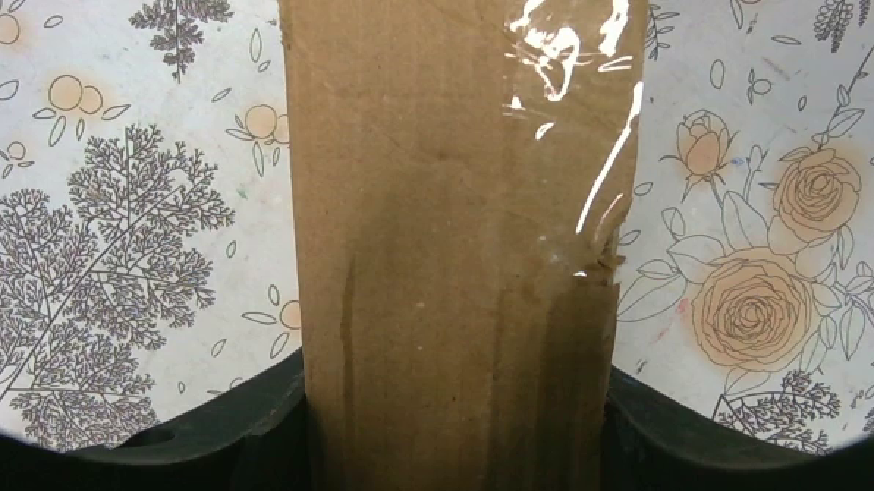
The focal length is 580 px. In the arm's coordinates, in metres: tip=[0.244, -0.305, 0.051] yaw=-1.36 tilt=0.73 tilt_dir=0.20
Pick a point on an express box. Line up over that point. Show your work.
Express box: at (440, 273)
Where the gripper would land: (452, 332)
Gap right in the image: about -0.002 m
Gap up in the image: about 0.026 m
Image right, in the arm's axes = (cos(yaw), sin(yaw)) = (cos(-1.36), sin(-1.36)) = (0.209, -0.978)
Image up, in the arm's axes = (-sin(yaw), cos(yaw)) = (0.978, 0.209)
Move = gap right * image right + gap up * image up = -0.002 * (0.209, -0.978) + 0.026 * (0.978, 0.209) = (0.025, 0.007) m
Goal = tip + move = (0.244, -0.305) + (0.025, 0.007) = (0.269, -0.298) m
Length of the move = sqrt(0.025^2 + 0.007^2) = 0.026 m
Already lined up (within 0.02 m)? 0.026 >= 0.02, so no
